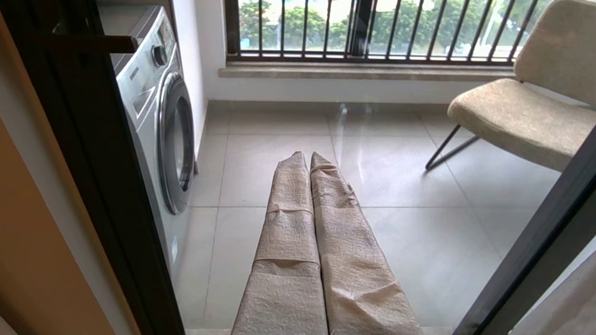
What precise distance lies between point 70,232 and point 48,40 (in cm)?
35.4

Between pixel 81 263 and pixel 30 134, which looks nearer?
pixel 30 134

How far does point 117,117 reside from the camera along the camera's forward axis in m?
0.591

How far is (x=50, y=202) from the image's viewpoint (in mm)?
584

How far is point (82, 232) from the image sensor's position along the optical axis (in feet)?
2.252

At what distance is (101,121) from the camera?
23.20 inches

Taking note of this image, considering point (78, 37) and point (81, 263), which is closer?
point (78, 37)

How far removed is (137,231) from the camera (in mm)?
750

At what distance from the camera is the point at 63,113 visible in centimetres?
56.9

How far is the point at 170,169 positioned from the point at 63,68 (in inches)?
24.37

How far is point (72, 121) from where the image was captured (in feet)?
1.907

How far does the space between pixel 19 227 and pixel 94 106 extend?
0.815 feet

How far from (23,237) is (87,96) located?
10.97 inches

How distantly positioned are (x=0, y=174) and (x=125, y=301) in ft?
1.583

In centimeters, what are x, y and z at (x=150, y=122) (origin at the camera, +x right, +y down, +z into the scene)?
(-40.3, -12.1, 100.8)

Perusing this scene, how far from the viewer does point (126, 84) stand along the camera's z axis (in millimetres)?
890

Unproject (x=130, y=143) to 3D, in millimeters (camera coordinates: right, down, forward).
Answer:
(-288, -41, 631)

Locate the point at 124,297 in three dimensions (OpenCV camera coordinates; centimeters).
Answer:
(-42.6, 32.0, 87.7)

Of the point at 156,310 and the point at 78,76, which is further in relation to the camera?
the point at 156,310

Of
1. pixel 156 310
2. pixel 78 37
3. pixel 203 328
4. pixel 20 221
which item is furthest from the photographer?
pixel 203 328

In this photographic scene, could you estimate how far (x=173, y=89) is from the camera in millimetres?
1180

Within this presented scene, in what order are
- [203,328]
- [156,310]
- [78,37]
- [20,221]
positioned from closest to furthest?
[78,37] < [20,221] < [156,310] < [203,328]

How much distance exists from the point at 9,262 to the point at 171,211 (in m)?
0.562
